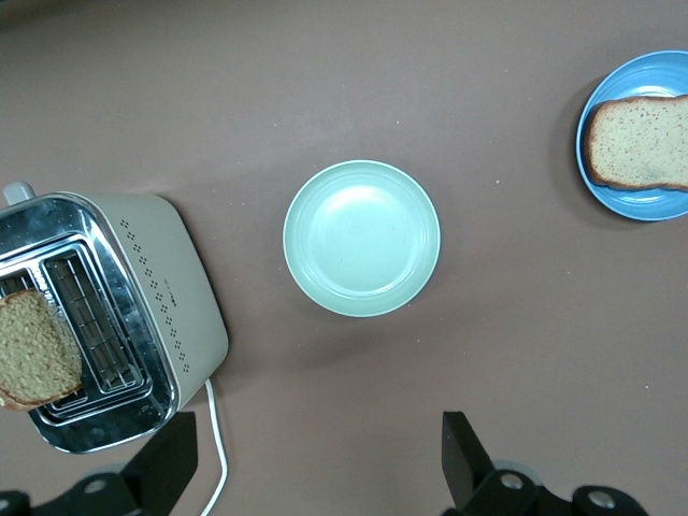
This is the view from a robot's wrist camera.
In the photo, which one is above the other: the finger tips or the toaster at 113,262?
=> the toaster at 113,262
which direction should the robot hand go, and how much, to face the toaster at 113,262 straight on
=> left: 0.204m and up: 0.043m
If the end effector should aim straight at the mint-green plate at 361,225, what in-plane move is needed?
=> right: 0.028m and up: 0.077m
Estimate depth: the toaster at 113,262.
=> 0.379m
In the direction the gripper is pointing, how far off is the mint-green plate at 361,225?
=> 0.387m
